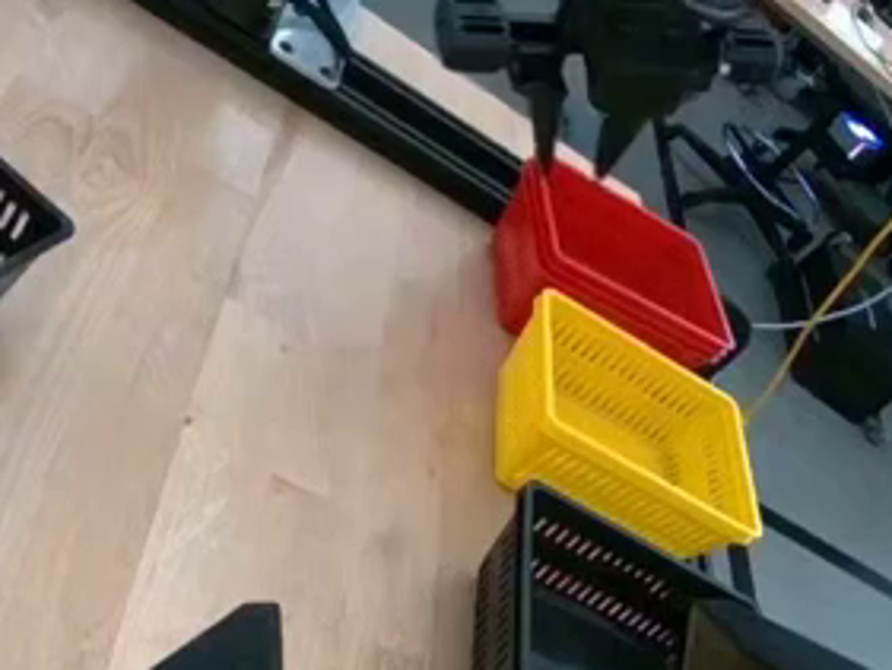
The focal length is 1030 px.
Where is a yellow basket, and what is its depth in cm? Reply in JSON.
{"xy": [658, 487], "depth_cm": 53.7}
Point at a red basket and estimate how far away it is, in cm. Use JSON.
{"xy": [611, 236], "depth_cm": 71.4}
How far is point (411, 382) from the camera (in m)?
0.568
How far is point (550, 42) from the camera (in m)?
0.528
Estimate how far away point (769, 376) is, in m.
2.874
